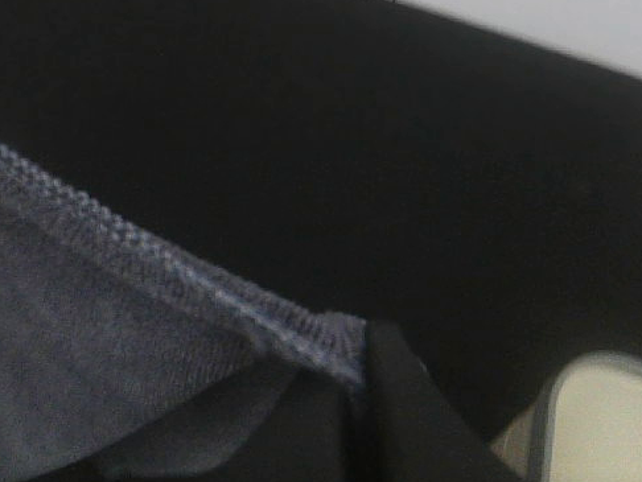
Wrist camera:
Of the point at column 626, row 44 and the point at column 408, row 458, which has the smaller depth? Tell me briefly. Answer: The point at column 408, row 458 sits closer.
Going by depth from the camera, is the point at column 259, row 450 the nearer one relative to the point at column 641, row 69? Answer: Yes
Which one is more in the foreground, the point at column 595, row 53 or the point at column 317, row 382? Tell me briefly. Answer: The point at column 317, row 382 is closer.
